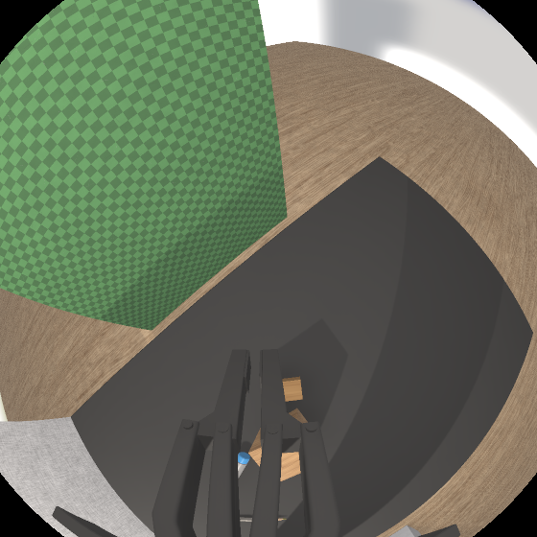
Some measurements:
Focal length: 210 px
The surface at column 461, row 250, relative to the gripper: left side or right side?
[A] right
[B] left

[A]

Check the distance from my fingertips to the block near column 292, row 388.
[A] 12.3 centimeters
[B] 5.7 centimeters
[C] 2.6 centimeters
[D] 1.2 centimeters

[A]

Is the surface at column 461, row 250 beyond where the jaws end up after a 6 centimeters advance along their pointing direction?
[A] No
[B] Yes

[B]

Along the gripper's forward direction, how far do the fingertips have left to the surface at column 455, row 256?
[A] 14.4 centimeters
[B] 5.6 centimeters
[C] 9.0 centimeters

[A]

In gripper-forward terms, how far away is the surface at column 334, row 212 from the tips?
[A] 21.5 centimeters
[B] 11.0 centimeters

[A]

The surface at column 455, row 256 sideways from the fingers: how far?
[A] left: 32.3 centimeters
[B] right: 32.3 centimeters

[B]

